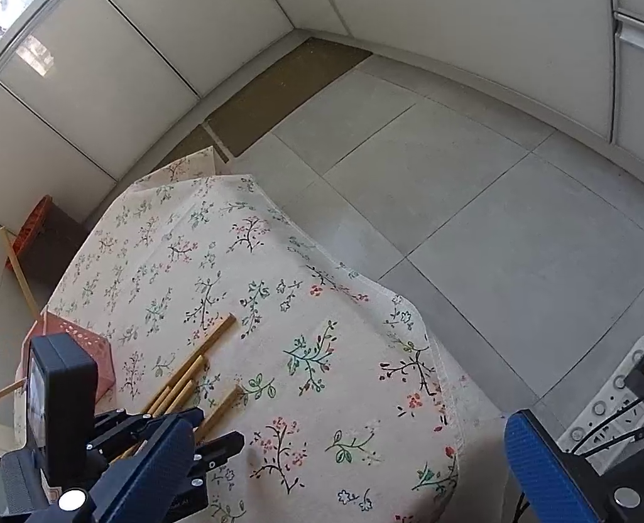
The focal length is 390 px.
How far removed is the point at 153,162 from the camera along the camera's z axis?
1274 millimetres

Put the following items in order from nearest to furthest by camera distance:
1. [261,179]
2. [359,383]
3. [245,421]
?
1. [359,383]
2. [245,421]
3. [261,179]

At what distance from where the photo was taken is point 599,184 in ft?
1.63

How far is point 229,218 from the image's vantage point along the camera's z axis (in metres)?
0.42

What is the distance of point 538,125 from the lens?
2.003 feet

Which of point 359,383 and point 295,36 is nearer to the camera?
point 359,383

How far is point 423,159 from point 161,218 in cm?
47.0

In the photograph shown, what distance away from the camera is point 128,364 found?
0.39 meters

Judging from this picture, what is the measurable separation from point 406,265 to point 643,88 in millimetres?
441

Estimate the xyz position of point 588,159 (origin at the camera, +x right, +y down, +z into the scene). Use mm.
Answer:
(442, -190, 527)

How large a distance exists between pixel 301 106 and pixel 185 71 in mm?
463

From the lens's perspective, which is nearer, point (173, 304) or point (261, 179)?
point (173, 304)

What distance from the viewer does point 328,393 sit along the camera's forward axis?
25.8 centimetres

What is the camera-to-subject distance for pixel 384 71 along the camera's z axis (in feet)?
3.03

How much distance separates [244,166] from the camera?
99.0cm

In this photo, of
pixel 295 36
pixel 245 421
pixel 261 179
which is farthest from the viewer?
pixel 295 36

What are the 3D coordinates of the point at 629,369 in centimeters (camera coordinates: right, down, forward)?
(35.7, 11.5, 33.4)

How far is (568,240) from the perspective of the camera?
1.588 ft

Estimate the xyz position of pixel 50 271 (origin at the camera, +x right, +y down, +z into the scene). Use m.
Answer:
(-0.842, 0.001, 0.987)

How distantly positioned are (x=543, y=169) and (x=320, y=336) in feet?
1.67

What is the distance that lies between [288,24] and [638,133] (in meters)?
1.17

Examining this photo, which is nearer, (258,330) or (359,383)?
(359,383)

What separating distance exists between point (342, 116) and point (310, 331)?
73.0 centimetres
